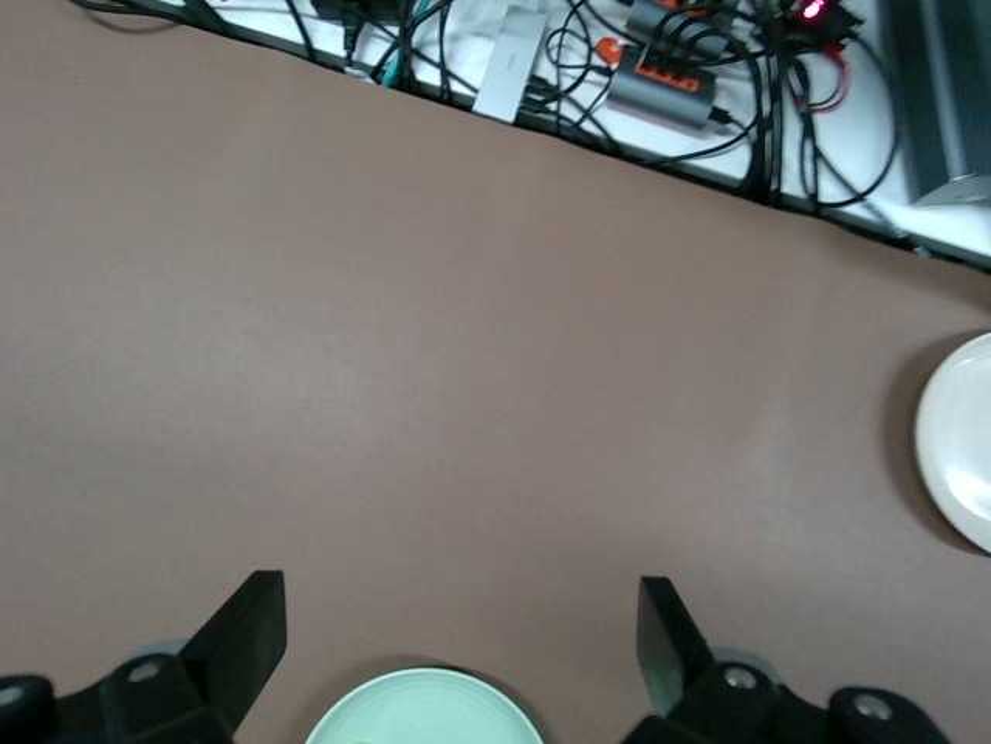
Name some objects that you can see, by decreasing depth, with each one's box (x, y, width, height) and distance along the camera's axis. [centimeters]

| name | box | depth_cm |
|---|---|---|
| white plate | [915, 333, 76, 219] | 51.5 |
| white plate | [307, 668, 235, 76] | 46.9 |

